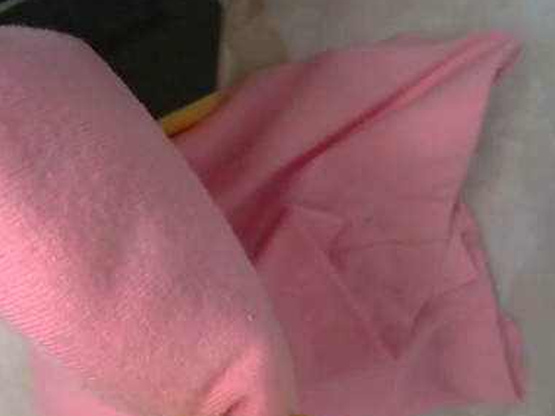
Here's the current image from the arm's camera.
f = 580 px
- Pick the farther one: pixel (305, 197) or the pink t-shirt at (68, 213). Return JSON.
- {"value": "pixel (305, 197)"}
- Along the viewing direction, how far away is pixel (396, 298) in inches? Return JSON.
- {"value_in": 10.1}
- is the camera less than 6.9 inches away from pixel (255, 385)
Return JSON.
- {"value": true}
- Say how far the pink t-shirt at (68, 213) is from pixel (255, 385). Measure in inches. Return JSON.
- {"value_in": 1.3}
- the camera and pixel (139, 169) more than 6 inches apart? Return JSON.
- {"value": false}
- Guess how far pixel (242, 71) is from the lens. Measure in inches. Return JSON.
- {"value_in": 9.6}
